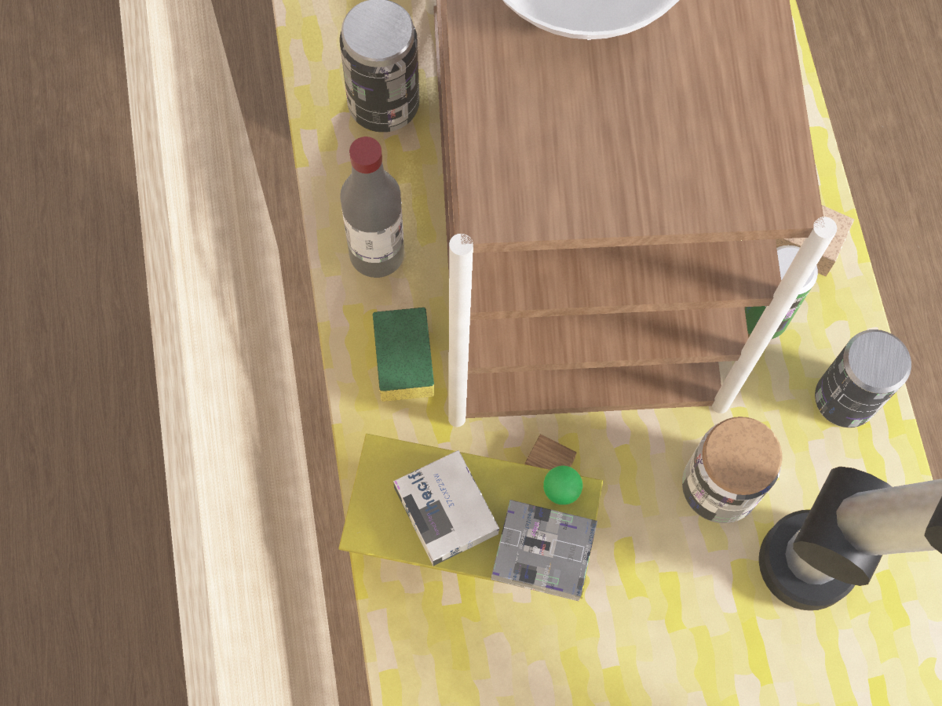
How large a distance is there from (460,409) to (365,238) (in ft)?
0.648

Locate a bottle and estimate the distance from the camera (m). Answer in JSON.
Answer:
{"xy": [372, 212], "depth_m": 1.390}

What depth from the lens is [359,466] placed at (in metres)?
1.364

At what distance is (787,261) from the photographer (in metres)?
1.398

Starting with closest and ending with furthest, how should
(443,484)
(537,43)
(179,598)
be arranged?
(179,598)
(537,43)
(443,484)

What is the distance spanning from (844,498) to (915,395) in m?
1.265

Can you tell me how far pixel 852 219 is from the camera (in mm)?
1518

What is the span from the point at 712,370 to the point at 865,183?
123.3 centimetres

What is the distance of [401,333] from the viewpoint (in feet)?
4.808

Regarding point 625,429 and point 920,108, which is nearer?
point 625,429

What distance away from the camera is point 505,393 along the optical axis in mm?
1470

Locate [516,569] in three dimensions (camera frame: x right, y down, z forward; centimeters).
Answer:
(4.1, 19.9, 130.6)

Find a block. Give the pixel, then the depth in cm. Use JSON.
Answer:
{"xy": [549, 454], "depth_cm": 143.6}

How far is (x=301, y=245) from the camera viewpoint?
2.517 m

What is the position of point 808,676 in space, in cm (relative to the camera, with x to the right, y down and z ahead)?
(33.1, 31.7, 139.4)

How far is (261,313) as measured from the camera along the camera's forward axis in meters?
1.849

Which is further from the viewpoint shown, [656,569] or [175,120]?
[656,569]

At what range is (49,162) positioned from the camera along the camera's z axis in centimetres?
256.5

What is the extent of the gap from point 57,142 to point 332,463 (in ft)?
2.596
